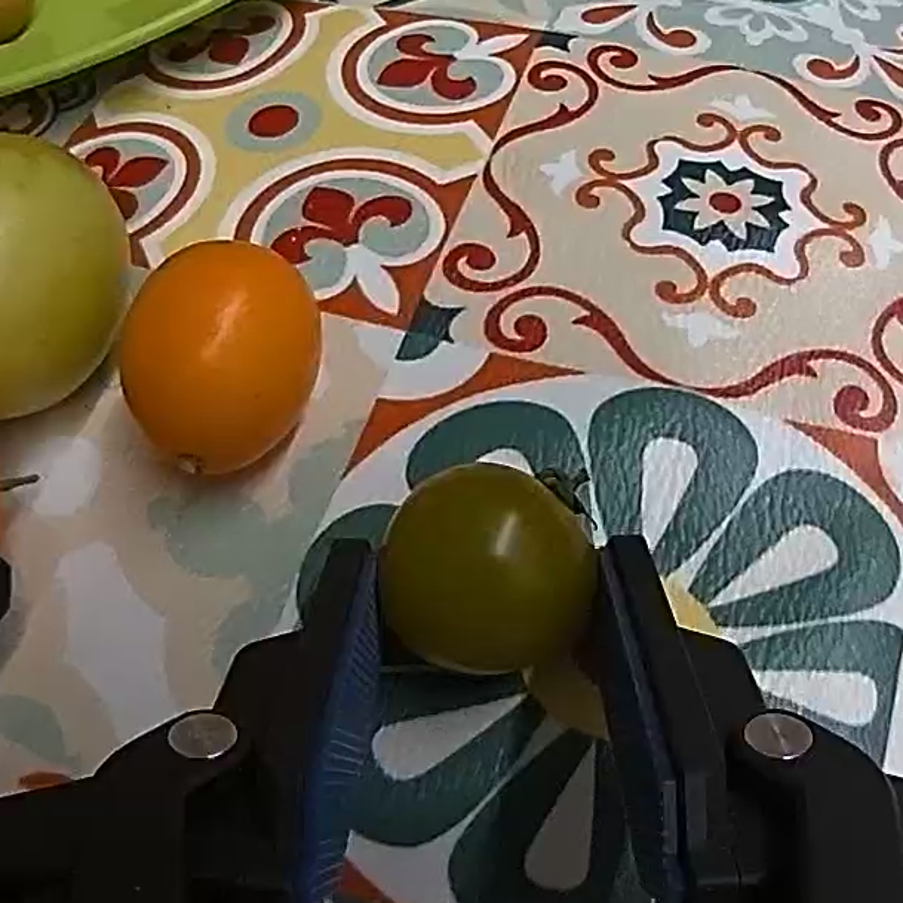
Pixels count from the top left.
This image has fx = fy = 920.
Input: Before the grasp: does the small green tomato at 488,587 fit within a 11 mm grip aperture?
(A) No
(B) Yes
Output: A
